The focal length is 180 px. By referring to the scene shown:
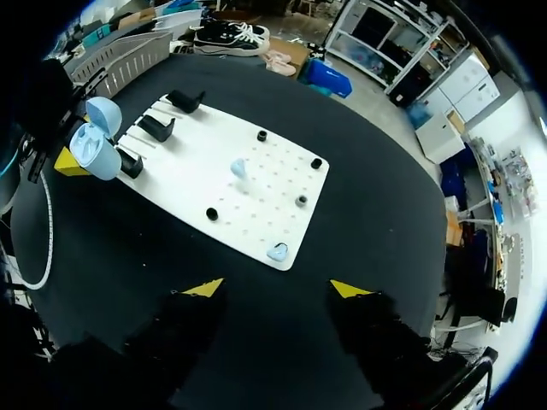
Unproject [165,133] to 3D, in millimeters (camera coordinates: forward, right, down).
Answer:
(175, -138, -100)

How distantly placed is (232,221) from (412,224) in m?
0.313

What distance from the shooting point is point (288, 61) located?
687 millimetres

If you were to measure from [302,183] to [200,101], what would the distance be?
0.602 feet

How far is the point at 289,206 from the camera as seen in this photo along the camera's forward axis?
0.208 meters

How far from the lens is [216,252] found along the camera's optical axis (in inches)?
7.14

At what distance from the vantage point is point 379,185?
0.877ft

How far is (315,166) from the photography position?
22.8 cm

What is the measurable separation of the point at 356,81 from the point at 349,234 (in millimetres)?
2667

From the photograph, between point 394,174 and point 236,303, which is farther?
point 394,174

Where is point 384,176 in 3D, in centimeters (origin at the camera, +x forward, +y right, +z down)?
(27.8, 19.2, -6.9)

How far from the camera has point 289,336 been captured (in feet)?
0.569

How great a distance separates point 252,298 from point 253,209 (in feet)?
0.320

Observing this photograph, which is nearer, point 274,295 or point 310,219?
point 274,295

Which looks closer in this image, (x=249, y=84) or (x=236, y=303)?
(x=236, y=303)

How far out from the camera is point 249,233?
0.620 feet

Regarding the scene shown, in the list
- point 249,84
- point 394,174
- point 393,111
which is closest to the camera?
point 249,84

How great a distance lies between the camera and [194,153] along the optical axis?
0.198m

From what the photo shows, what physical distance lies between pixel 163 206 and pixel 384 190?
32.6cm

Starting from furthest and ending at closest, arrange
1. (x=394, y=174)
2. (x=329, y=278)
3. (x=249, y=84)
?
(x=394, y=174) > (x=249, y=84) > (x=329, y=278)

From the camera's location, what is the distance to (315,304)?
0.191 metres

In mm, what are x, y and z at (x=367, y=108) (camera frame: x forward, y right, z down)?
(1648, 1061, -1248)

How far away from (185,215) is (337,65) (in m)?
2.915
